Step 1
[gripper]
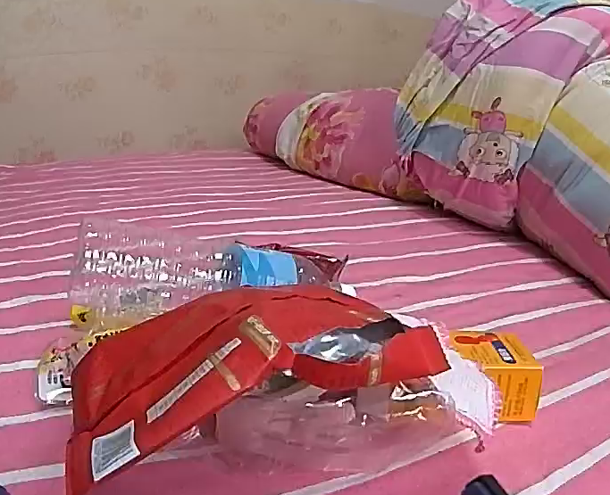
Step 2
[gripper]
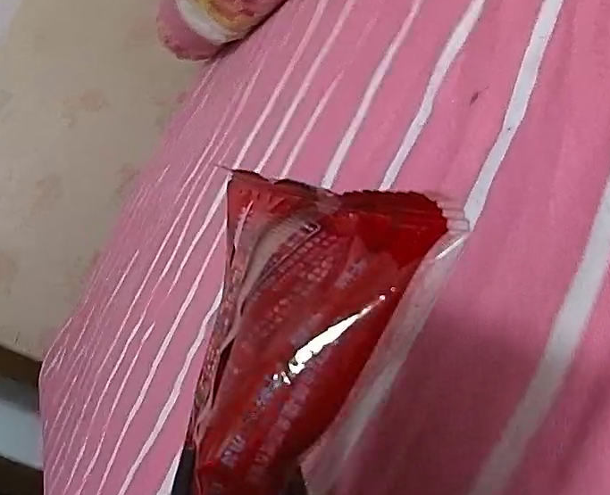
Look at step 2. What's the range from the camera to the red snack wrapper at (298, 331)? 9 cm
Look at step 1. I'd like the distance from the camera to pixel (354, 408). 27 cm
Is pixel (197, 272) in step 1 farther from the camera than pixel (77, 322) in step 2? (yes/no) no
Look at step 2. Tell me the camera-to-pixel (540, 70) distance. 21 cm
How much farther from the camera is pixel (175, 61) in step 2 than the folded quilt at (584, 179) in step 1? 89 cm
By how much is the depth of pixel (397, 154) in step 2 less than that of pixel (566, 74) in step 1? 43 cm
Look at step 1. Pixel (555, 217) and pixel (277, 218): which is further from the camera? pixel (277, 218)
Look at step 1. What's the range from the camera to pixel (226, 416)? 28 cm
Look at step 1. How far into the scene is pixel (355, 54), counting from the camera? 213 cm
